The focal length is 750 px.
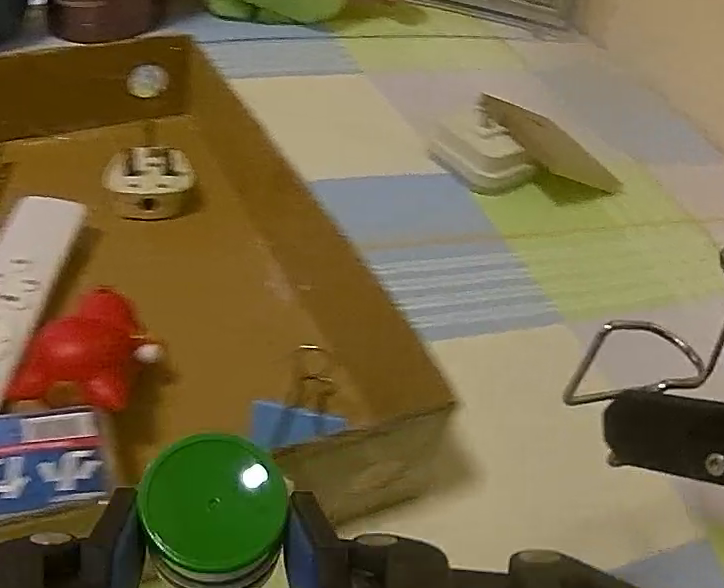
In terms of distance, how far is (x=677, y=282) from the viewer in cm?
46.5

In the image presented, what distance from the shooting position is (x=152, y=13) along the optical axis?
0.615 meters

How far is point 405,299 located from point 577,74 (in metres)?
0.386

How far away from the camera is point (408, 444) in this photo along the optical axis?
0.925 ft

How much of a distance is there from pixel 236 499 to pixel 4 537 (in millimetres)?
121

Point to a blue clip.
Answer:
(294, 421)

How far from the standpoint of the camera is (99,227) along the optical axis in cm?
41.1

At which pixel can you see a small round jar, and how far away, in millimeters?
(211, 528), 132 millimeters

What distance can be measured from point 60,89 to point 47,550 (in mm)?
430

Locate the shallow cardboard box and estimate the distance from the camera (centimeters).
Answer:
(339, 281), 34.9 centimeters

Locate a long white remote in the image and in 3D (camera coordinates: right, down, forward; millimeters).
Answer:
(6,306), at (-171, 5, 333)

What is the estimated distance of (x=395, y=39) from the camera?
66.2cm

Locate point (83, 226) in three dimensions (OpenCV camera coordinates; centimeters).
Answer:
(-15.9, -4.0, 40.8)

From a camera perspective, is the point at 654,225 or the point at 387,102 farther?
the point at 387,102

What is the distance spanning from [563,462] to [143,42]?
0.367 meters

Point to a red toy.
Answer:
(89, 356)

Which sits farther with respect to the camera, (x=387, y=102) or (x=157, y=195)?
(x=387, y=102)

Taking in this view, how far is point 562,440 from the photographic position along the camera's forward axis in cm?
35.5

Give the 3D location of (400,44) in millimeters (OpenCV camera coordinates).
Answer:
(40, -225, 654)

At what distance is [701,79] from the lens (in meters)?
0.627

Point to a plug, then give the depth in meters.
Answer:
(151, 181), 0.416 meters

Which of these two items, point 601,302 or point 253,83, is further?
point 253,83

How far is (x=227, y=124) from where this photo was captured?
1.454ft
